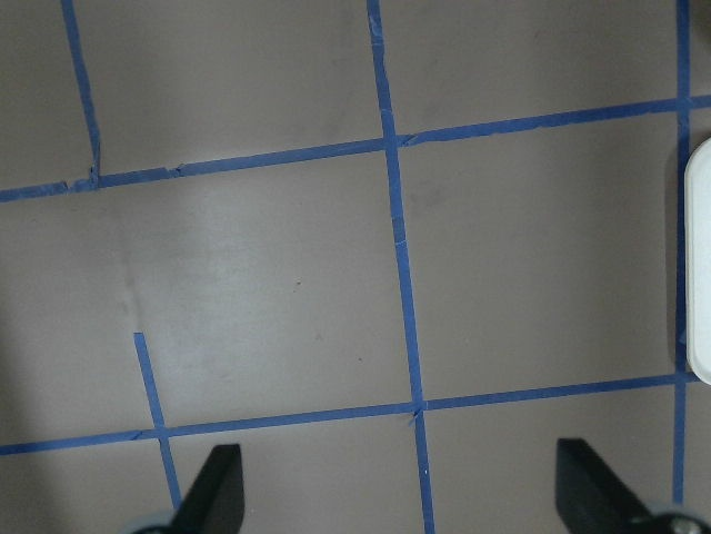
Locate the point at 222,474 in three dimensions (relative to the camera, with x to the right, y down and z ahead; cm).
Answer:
(-3.3, 5.1, 12.7)

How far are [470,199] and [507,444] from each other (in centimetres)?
23.2

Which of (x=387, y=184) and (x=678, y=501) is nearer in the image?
(x=387, y=184)

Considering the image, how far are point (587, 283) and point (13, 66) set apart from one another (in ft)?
1.681

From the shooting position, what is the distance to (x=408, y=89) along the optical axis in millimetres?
416

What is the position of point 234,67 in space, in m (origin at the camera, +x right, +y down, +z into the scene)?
(-0.099, -0.161, 0.416)

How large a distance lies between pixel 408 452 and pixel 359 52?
1.168 feet

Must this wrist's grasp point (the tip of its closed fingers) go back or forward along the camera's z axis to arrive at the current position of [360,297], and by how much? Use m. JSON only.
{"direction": "forward", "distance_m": 0.295}

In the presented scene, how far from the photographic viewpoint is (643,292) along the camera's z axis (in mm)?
447

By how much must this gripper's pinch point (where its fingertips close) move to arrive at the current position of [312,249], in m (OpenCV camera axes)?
(-0.051, -0.073, 0.287)

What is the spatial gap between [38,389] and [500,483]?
0.446m

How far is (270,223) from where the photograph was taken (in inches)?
17.44

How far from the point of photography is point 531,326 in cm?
45.7

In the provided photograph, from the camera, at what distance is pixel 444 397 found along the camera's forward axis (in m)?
0.474

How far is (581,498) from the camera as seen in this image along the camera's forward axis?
0.129 meters

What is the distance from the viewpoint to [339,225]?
44.2 cm

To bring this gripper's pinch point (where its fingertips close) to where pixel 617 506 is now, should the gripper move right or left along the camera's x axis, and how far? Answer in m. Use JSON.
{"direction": "right", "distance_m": 0.044}

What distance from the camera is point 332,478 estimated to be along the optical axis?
0.496 meters

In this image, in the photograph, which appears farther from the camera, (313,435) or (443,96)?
(313,435)

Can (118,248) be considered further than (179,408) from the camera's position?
No

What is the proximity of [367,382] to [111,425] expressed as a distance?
247mm

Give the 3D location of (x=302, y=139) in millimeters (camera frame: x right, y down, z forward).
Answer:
(-46, -105, 427)

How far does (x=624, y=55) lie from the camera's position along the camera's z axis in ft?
1.331

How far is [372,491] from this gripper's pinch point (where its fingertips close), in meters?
0.373

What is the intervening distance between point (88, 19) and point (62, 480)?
1.392 feet
